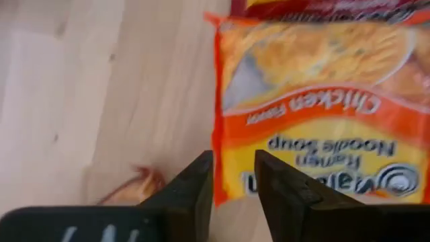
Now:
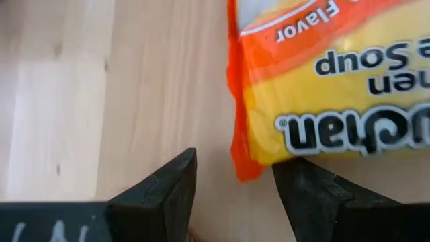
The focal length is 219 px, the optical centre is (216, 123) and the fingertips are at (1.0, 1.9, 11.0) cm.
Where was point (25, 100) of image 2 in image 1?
[21, 70]
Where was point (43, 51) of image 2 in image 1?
[44, 25]
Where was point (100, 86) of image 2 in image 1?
[104, 73]
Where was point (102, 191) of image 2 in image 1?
[98, 162]
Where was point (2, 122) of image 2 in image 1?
out of view
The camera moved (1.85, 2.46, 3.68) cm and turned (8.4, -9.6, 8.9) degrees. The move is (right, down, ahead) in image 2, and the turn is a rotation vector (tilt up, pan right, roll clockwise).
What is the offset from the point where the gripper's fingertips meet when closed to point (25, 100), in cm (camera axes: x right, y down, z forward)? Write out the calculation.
Same point in image 1: (21, 70)
Lens distortion: small
Without the rotation = (21, 70) rotated by (-8.4, 9.6, -8.9) degrees = (78, 131)
Shift in x = 78 - 25 = 53 px
Pixels from centre = 78 - 216 = -138 px
Depth = (focal length × move right - pixels from centre × move ahead) / shift = (219 × 1.85 - (-138) × 3.68) / 53 = (405.15 - (-507.84)) / 53 = 912.99 / 53 = 17.2 cm
Right of the camera ≈ -15.3 cm
Down from the camera ≈ -1.8 cm
From the fingertips = (right, down, depth) - fingertips = (-15.3, -1.8, 17.2) - (1.0, 1.9, 11.0) = (-16.3, -3.7, 6.2) cm
Between the fingers? no
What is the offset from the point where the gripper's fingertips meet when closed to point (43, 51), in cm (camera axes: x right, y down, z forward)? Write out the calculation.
Same point in image 1: (44, 25)
Lens distortion: small
Without the rotation = (44, 25) rotated by (-8.4, 9.6, -8.9) degrees = (94, 90)
Shift in x = 94 - 43 = 51 px
Pixels from centre = 94 - 216 = -122 px
Depth = (focal length × move right - pixels from centre × move ahead) / shift = (219 × 1.85 - (-122) × 3.68) / 51 = (405.15 - (-448.96)) / 51 = 854.11 / 51 = 16.7 cm
Right of the camera ≈ -13.4 cm
Down from the camera ≈ -5.6 cm
From the fingertips = (right, down, depth) - fingertips = (-13.4, -5.6, 16.7) - (1.0, 1.9, 11.0) = (-14.4, -7.5, 5.7) cm
Between the fingers? no
